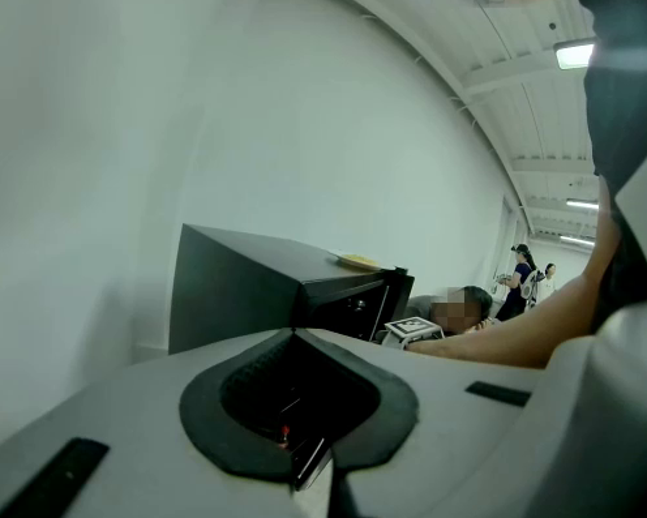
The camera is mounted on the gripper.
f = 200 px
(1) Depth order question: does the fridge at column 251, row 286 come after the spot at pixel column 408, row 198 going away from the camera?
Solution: Nope.
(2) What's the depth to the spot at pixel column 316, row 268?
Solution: Around 26.0 cm.
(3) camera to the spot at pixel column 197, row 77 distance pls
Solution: Around 50.5 cm.
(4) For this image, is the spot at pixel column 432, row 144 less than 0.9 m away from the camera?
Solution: Nope.
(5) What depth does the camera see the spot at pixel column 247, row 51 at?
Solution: Around 56.9 cm.
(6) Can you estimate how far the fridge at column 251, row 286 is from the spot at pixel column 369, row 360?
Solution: Around 17.1 cm.
